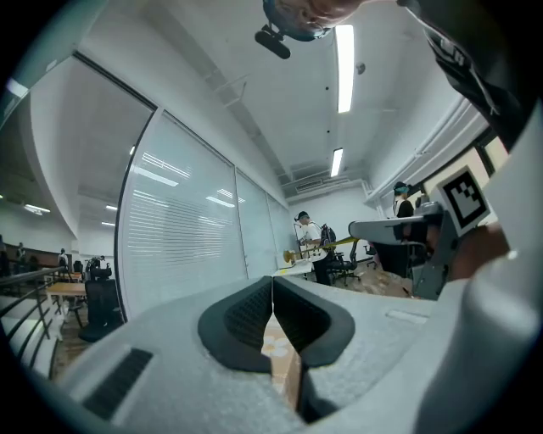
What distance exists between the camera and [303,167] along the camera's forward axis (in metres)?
3.61

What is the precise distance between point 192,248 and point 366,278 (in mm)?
3389

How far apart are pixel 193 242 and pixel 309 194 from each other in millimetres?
3858

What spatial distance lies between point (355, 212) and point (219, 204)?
13.998 feet

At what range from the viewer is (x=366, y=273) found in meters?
2.64

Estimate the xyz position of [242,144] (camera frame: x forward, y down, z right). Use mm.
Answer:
(1975, -1197, -499)

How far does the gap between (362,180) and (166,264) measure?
4.86m

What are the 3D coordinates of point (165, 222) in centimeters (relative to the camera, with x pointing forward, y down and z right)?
(66.8, 4.6, -66.2)

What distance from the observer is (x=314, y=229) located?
2080 millimetres

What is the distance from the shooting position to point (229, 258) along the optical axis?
1142mm

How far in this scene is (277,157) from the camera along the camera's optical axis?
2.95 meters

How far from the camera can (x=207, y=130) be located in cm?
118.2

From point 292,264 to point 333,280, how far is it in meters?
1.65

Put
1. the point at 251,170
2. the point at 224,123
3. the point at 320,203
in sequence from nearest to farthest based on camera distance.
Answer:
the point at 224,123 < the point at 251,170 < the point at 320,203

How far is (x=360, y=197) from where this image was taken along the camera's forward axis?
3.87 meters

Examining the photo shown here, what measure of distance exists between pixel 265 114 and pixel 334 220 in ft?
12.06

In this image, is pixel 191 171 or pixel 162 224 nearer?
pixel 162 224

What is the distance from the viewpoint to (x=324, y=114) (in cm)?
195.9

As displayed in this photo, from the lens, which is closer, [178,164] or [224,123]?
[178,164]

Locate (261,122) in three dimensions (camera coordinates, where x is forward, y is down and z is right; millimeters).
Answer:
(1986, -1655, -179)

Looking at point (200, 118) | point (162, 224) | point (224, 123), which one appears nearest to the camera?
point (162, 224)

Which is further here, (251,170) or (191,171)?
(251,170)

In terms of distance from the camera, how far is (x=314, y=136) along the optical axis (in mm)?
2506
